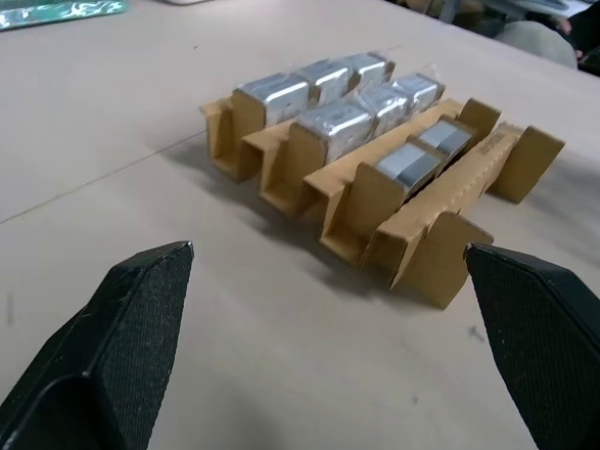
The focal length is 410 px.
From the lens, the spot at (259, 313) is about 6.7 inches away.
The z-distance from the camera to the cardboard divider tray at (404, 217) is 7.3 inches.
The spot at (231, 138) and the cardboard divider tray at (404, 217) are 4.7 inches apart.
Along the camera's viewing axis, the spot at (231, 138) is 9.7 inches out.
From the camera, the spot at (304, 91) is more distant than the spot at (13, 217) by 2.6 inches.
